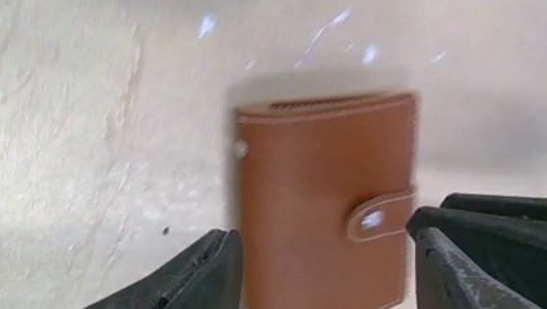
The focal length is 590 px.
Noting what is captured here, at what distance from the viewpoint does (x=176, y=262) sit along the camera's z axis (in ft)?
0.386

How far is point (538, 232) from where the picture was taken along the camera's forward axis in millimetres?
177

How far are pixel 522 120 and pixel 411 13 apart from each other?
9.5 centimetres

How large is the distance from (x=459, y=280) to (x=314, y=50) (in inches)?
5.92

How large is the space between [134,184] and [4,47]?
63 millimetres

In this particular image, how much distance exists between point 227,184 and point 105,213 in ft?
0.152

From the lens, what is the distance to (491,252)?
0.193 m

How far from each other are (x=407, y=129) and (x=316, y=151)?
44 millimetres

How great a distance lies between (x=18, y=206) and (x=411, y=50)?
6.48 inches

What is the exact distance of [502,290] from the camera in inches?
3.79

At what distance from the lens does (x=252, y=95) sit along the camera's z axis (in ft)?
0.762

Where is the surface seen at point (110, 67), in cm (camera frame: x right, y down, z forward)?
(-5.4, -2.9, 20.9)

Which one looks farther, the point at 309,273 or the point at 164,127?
the point at 309,273

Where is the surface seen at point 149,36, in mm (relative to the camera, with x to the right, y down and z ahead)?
(-42, -41, 211)

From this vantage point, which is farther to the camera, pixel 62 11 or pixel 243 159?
pixel 243 159

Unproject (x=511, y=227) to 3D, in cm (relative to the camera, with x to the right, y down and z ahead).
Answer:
(7.8, 2.4, 18.5)

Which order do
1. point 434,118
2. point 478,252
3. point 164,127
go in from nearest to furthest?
point 478,252 < point 164,127 < point 434,118

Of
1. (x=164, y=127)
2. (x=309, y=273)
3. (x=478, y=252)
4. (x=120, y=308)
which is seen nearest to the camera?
(x=120, y=308)

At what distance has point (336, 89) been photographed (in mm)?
246

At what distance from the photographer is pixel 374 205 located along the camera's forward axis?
0.244 m

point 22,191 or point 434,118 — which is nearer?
point 22,191

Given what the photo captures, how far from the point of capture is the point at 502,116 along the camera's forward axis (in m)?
0.288

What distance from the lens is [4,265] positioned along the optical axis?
217 mm
